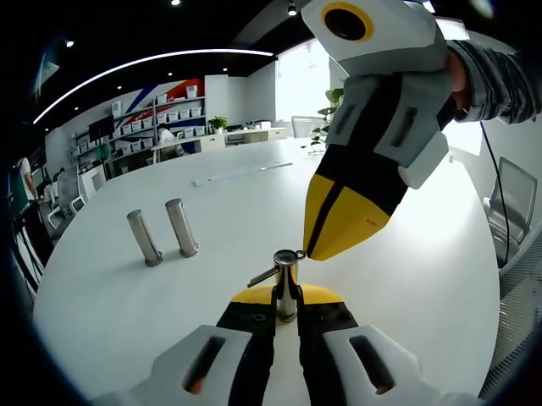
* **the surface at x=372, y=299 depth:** 12.8 cm.
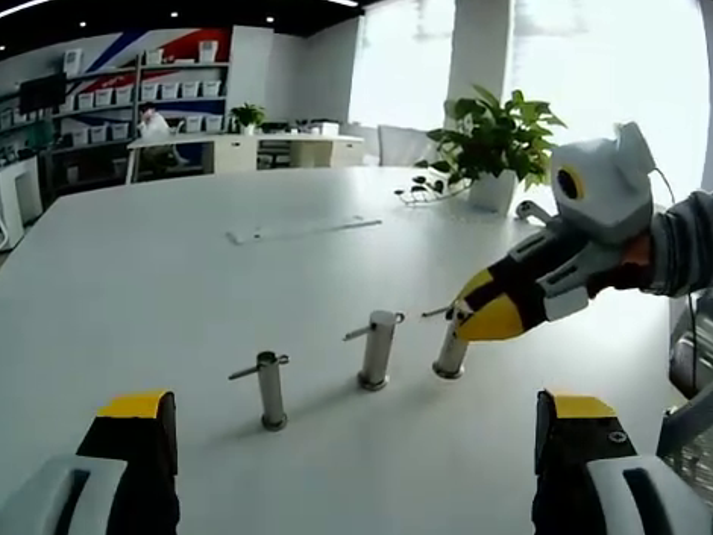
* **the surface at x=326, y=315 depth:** 33.1 cm.
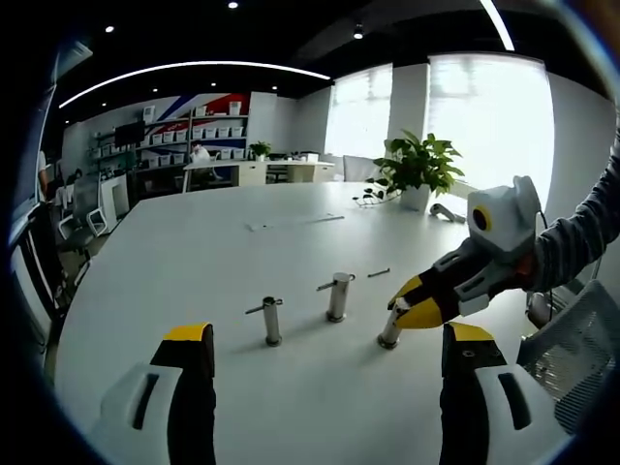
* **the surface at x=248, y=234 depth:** 46.3 cm.
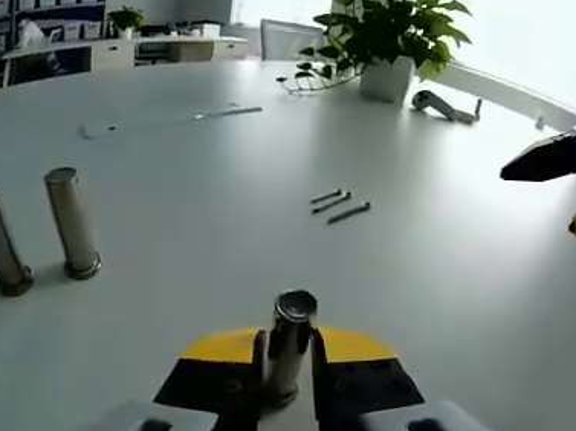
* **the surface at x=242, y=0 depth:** 359.2 cm.
